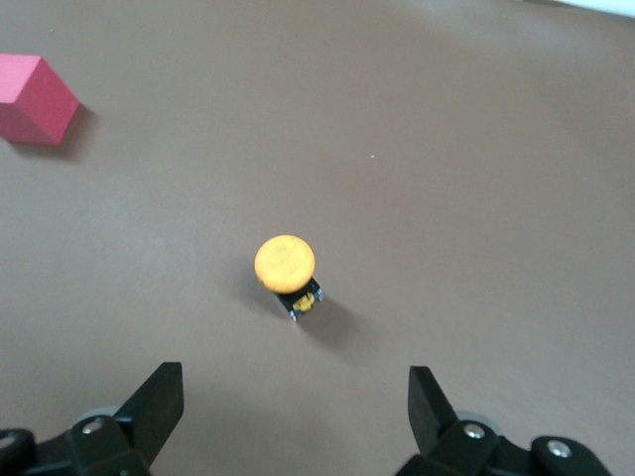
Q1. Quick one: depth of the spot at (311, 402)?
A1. 10.7 inches

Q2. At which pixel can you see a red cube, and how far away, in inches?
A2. (35, 99), 13.8 inches

